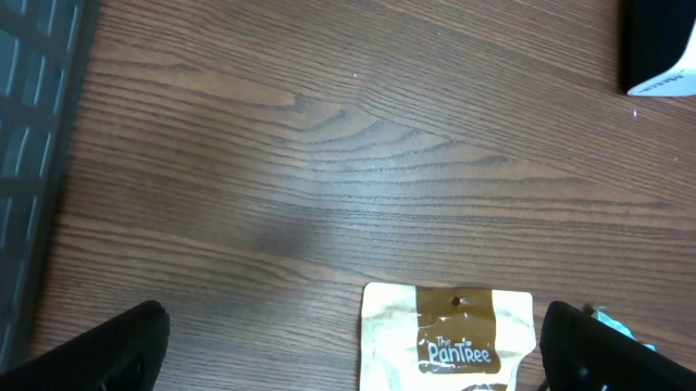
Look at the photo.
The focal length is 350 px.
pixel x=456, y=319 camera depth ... 11.2 inches
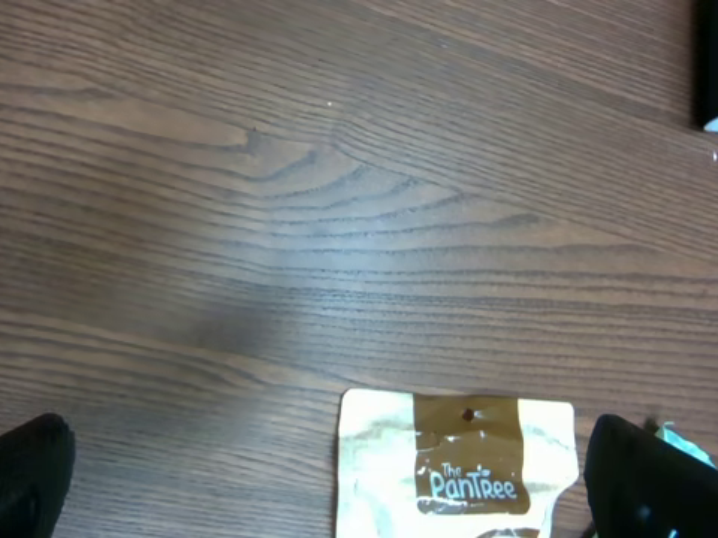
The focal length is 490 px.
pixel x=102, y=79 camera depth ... 9.6 inches
